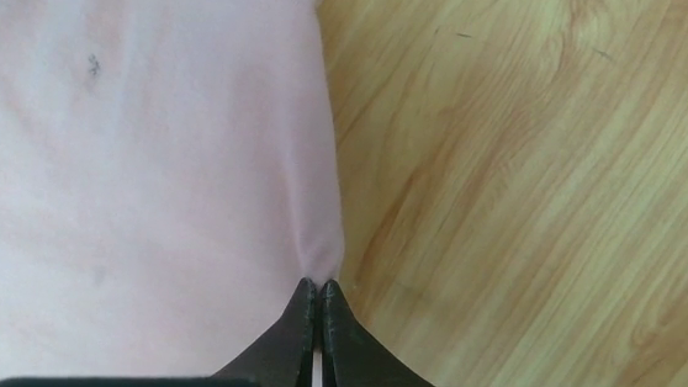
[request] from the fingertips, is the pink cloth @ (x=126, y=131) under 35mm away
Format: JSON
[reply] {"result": false}
